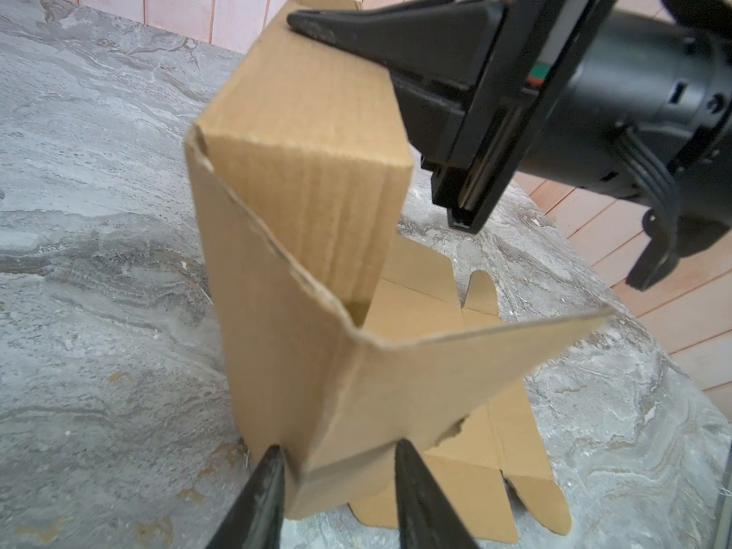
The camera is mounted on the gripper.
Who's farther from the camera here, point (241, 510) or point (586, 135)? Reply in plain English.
Point (586, 135) is farther.

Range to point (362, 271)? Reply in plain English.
I'd estimate 7.9 centimeters.

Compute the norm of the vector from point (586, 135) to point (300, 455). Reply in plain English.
Just about 14.1 centimeters.

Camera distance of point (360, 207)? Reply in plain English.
Point (360, 207) sits about 7.0 centimeters away.

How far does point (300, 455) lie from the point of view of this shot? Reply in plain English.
It's roughly 8.5 centimeters from the lens.

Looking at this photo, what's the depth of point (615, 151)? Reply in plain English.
I'd estimate 12.1 centimeters.

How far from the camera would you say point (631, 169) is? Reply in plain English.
Maybe 12.1 centimeters.

